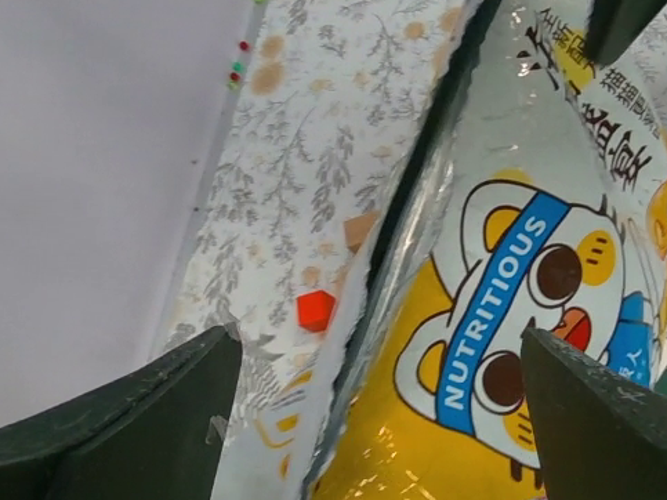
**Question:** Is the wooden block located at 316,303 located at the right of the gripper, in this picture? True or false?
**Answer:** False.

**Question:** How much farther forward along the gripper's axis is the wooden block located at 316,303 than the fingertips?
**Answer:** 20.1 cm from the fingertips.

